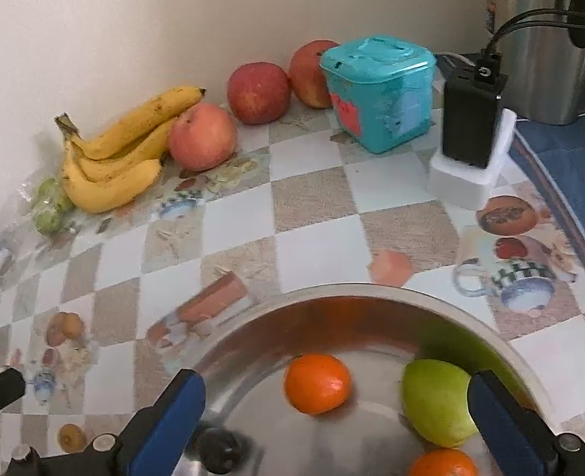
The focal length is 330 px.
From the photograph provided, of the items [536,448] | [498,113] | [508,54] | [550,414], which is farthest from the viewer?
[508,54]

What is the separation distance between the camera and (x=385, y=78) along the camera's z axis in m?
0.22

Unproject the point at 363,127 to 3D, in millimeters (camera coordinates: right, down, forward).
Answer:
(58, -96, 271)

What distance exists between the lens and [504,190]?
0.23 m

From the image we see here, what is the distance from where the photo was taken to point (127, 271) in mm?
294

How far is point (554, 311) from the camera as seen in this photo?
0.532 feet

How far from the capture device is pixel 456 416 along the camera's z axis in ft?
0.41

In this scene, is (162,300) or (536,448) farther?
(162,300)

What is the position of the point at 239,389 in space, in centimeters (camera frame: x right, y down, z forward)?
(-3.6, 9.4, 19.2)

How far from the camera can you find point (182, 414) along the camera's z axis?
0.09 metres

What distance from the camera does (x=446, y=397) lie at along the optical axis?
0.432ft

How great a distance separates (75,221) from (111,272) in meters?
0.17

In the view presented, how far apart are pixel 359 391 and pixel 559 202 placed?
22.0 cm

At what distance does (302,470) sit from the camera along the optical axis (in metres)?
0.16

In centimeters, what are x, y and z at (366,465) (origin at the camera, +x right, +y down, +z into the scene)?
(3.8, 12.6, 15.0)

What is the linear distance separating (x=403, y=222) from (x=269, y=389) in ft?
0.50

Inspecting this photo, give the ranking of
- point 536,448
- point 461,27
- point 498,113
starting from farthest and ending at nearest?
point 461,27 → point 498,113 → point 536,448

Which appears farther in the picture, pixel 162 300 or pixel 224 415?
pixel 162 300

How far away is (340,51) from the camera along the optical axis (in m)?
0.25

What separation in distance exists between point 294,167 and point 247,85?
118mm

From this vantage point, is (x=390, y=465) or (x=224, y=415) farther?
(x=224, y=415)

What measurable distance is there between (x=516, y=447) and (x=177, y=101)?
0.41 m

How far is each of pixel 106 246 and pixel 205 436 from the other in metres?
0.25
